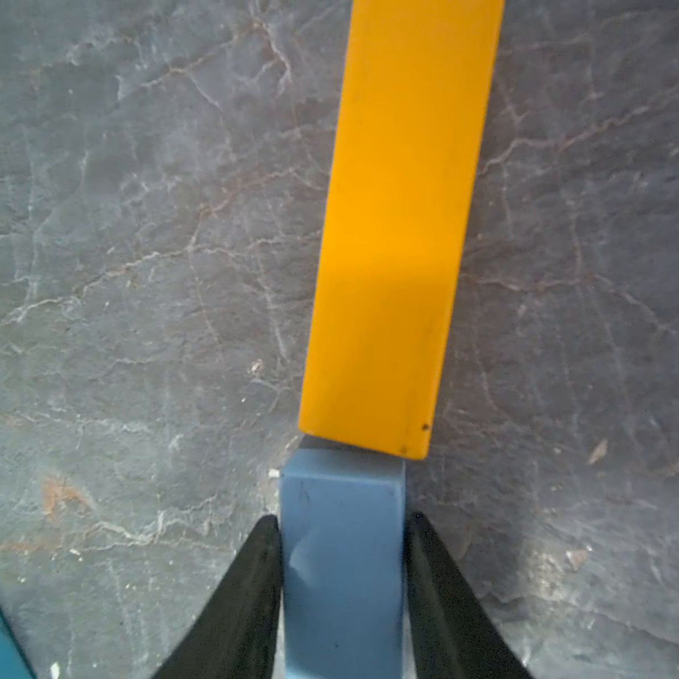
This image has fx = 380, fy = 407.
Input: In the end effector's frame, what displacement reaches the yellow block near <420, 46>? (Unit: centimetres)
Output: 1.4 cm right; 10.1 cm up; 2.6 cm forward
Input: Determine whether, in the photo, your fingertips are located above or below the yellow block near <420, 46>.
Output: below
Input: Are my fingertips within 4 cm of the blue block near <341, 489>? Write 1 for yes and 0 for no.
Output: 1
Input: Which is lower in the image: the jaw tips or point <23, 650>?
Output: point <23, 650>
